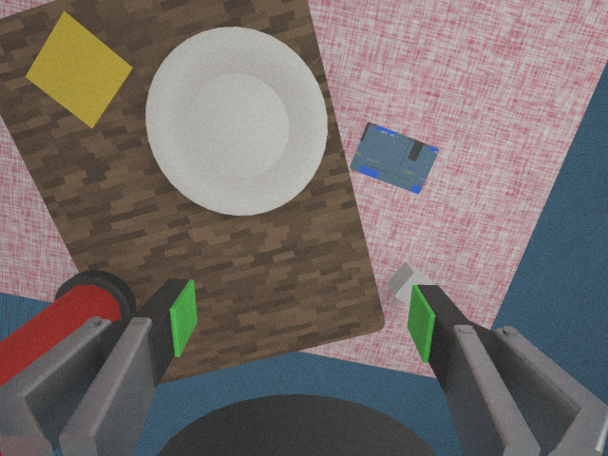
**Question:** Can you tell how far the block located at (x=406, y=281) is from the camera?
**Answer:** around 408 millimetres

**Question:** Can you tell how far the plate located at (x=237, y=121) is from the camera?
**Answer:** around 385 millimetres

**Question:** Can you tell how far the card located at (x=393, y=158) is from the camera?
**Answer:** around 401 millimetres

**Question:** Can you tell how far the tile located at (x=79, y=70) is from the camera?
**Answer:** around 372 millimetres

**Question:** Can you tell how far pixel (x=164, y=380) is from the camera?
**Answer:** around 486 millimetres

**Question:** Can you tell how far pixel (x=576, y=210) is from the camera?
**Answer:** around 1179 millimetres

